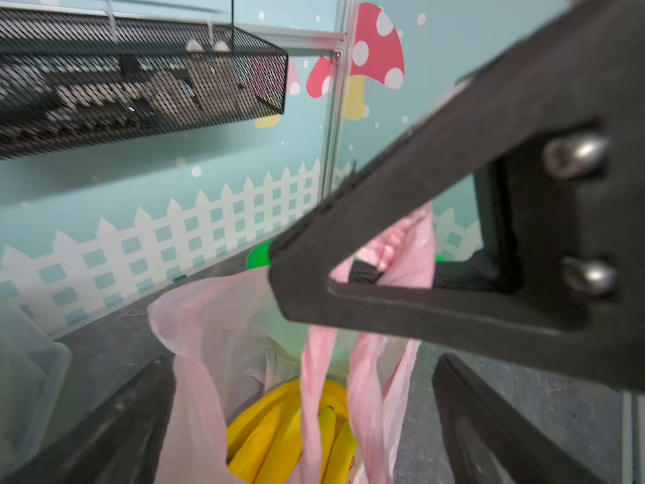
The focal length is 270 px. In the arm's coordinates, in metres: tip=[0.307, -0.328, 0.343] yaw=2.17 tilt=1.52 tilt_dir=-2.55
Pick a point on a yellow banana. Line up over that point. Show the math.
Yellow banana: pixel (246, 462)
Going straight down, the gripper lands at: (303, 387)
Gap right in the picture ≈ -0.049 m
Gap up in the picture ≈ 0.074 m, ignoring height (the point only appears below the landing spot because of the viewpoint)
Picture right, in the arm's axes = (cos(yaw), sin(yaw)) = (cos(2.17), sin(2.17)) = (-0.564, 0.826)
Picture up, in the arm's axes = (-sin(yaw), cos(yaw)) = (-0.826, -0.564)
Move = gap right * picture right + gap up * picture up = -0.049 * (-0.564, 0.826) + 0.074 * (-0.826, -0.564) = (-0.033, -0.082) m
Target = tip + move = (0.307, -0.328) + (-0.033, -0.082) = (0.274, -0.410) m
Distance to move = sqrt((-0.033)^2 + (-0.082)^2) = 0.088 m
Lined up to begin with (within 0.02 m)? 0.088 >= 0.02, so no
